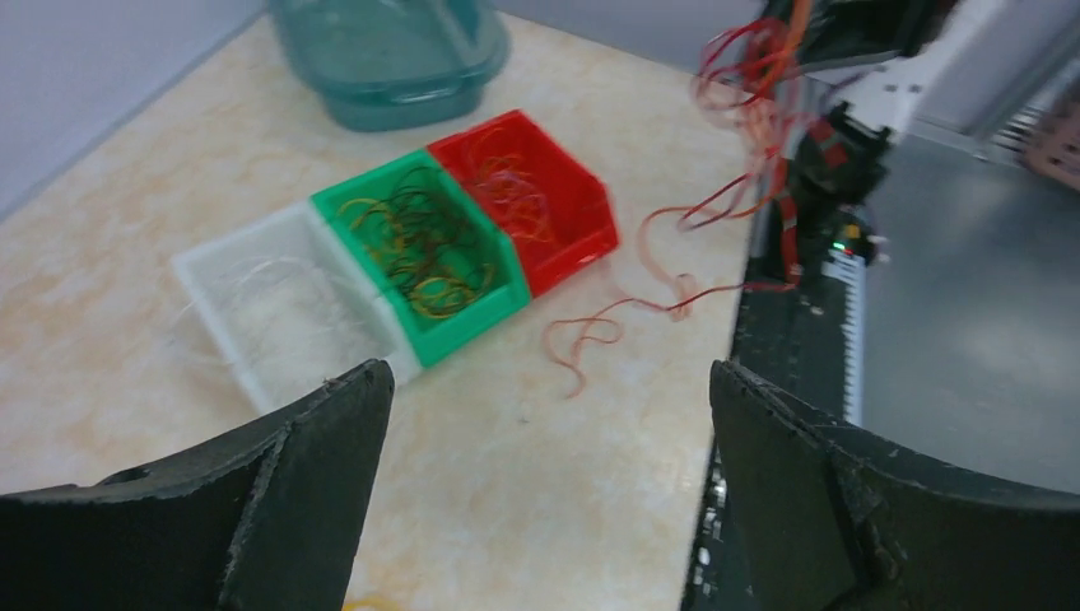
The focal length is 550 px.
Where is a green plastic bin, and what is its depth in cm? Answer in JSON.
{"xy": [440, 336], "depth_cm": 47.3}
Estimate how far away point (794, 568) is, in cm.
9.8
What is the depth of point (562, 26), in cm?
84.4
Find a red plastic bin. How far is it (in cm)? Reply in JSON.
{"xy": [541, 196], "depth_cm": 58.1}
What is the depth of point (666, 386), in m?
0.525
